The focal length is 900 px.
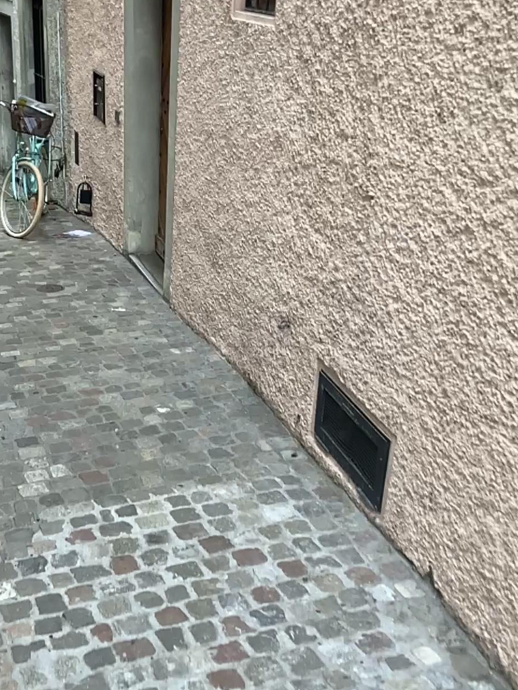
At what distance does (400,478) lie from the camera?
2.92m

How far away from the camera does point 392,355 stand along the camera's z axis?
2914 mm

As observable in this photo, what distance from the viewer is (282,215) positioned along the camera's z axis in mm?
3739

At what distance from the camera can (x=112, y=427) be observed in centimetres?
378

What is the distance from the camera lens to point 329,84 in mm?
3213

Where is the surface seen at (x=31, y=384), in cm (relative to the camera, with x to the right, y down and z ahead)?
(-107, 19, 421)

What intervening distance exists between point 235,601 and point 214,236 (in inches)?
92.1

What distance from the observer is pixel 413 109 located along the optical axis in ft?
8.81

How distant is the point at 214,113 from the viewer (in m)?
4.42

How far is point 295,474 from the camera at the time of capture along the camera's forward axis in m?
3.45

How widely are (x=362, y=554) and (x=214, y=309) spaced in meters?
2.02

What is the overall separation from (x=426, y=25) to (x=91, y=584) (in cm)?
191

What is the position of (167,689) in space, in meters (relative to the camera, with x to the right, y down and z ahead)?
(-0.23, 0.87, 2.27)

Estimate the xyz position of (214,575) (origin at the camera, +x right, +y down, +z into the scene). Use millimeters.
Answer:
(-138, 713, 2777)

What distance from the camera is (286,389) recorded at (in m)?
3.79

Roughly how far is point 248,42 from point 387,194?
4.76ft
